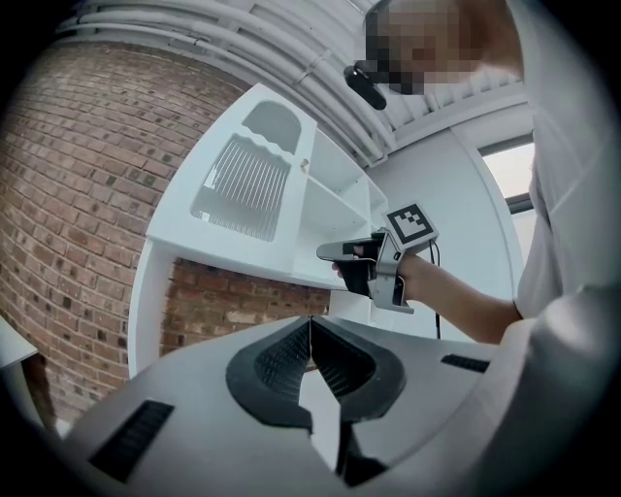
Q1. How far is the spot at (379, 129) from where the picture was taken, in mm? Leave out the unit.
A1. 967

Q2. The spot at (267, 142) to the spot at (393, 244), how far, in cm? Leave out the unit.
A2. 40.8

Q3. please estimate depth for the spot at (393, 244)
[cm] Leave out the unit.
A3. 18.5

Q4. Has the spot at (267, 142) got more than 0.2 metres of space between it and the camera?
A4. Yes

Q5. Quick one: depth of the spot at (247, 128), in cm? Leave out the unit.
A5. 31.8

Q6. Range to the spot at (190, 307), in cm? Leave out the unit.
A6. 40.9

